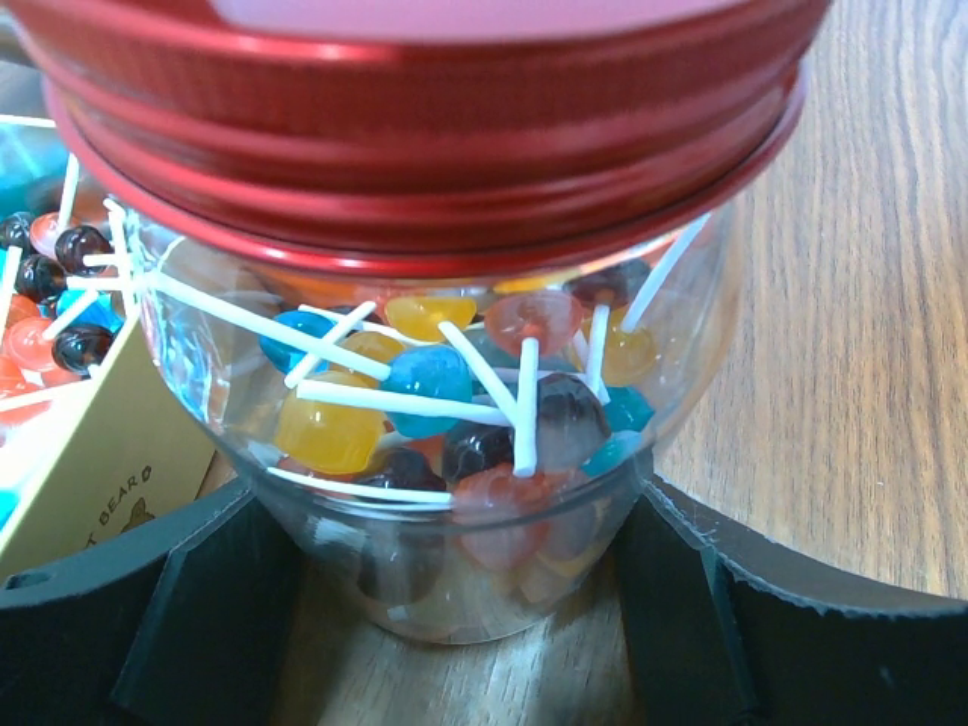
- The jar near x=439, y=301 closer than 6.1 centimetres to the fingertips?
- No.
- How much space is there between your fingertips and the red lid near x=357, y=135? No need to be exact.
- 0.11 metres, roughly.
